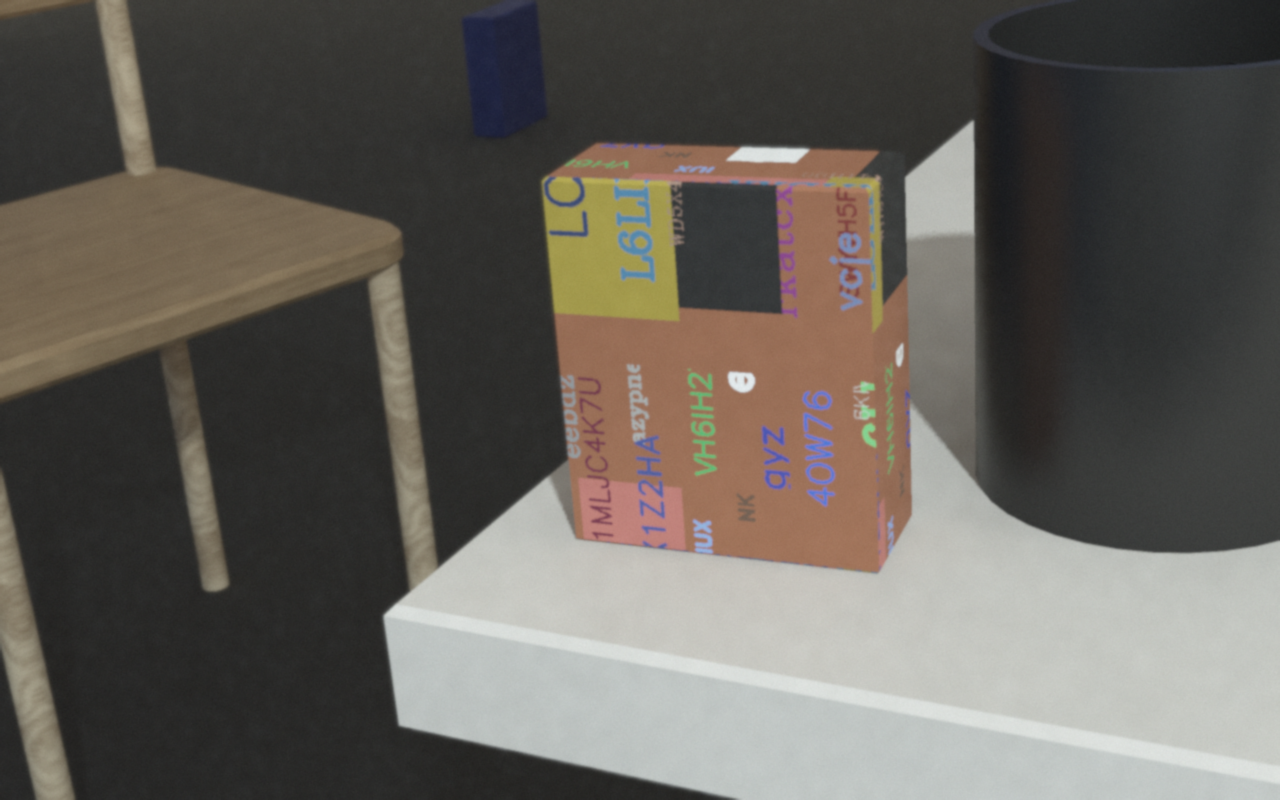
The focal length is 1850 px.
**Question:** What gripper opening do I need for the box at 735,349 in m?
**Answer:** About 0.071 m.

